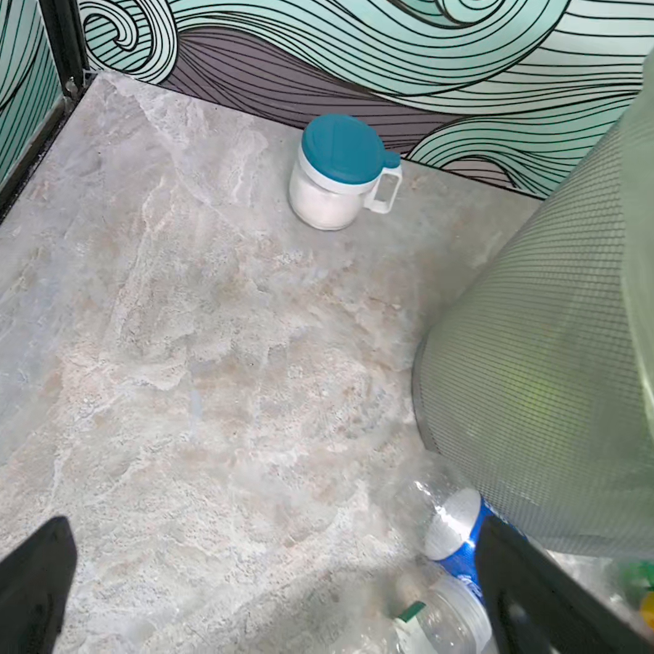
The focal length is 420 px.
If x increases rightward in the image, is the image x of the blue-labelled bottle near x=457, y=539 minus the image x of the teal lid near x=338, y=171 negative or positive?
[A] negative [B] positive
[B]
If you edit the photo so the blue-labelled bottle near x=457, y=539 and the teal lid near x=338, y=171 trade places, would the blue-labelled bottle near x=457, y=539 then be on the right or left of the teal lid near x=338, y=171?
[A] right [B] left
[B]
